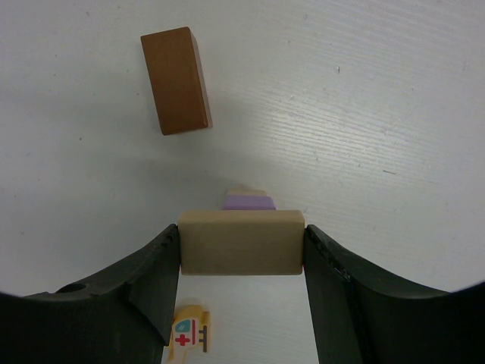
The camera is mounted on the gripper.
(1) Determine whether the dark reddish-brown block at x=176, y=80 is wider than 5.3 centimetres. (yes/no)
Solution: No.
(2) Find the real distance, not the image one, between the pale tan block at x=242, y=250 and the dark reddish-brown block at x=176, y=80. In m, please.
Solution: 0.109 metres
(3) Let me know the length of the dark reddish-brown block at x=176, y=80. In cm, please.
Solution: Around 5.9 centimetres, longest side.
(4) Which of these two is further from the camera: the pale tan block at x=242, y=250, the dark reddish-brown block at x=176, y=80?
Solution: That would be the dark reddish-brown block.
